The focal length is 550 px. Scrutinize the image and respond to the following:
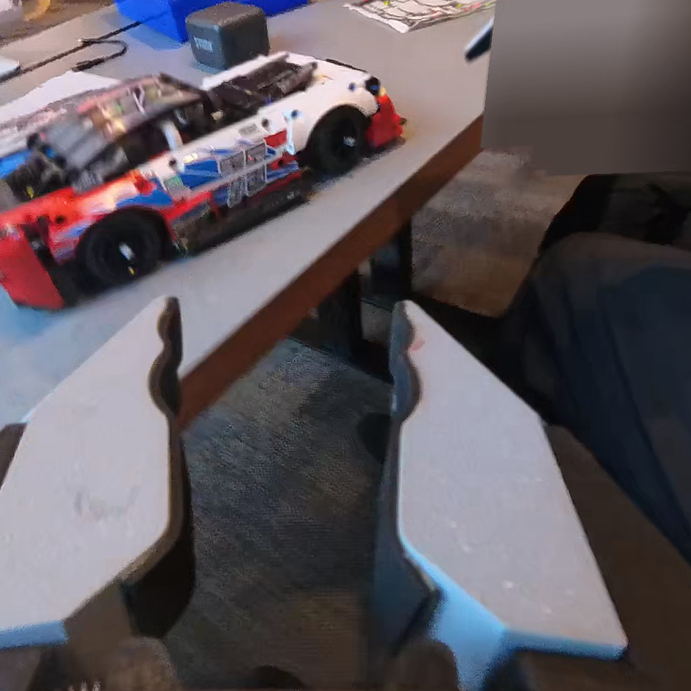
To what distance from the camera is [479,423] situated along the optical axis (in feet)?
0.311

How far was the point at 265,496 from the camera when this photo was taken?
3.196 feet

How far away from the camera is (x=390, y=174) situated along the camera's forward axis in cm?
37.4

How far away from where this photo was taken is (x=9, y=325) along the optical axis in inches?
11.49

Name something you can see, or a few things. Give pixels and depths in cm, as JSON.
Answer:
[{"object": "dark grey block", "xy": [226, 36], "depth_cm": 54.0}, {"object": "sticker sheet", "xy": [428, 4], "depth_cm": 64.6}, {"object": "built lego race car", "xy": [172, 167], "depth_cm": 30.8}]

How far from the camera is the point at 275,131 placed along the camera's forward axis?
33.8 centimetres

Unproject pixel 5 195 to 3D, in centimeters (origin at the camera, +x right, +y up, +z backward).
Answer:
(-19.4, 8.5, -29.2)

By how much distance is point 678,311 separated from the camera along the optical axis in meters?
0.384

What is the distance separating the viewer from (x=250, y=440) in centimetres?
106.5

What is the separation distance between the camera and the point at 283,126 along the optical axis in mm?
340
